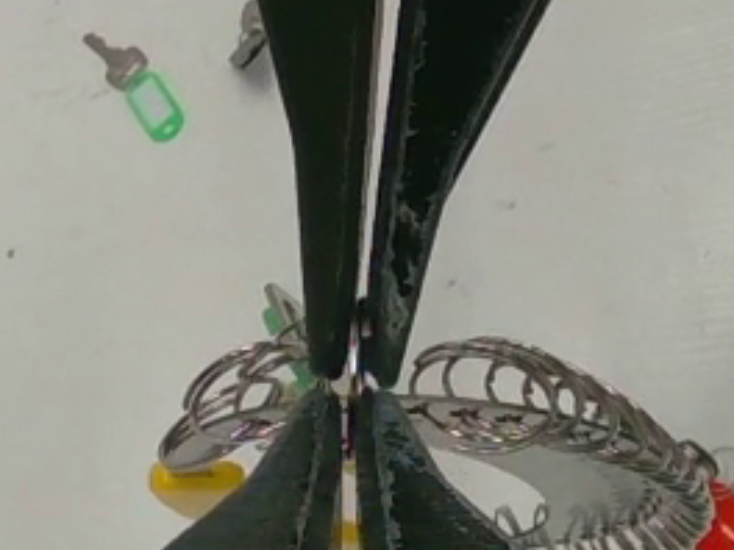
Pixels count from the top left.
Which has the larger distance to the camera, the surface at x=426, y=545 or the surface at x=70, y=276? The surface at x=70, y=276.
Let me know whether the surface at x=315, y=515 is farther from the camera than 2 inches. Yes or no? Yes.
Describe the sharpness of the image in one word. Blurry
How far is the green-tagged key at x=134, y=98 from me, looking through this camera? ~23.3 inches.
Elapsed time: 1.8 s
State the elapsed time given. The elapsed time is 1.8 s.
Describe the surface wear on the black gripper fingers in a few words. Scuffed, with pale scratched edges
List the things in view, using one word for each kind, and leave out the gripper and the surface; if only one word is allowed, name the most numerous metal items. Rings
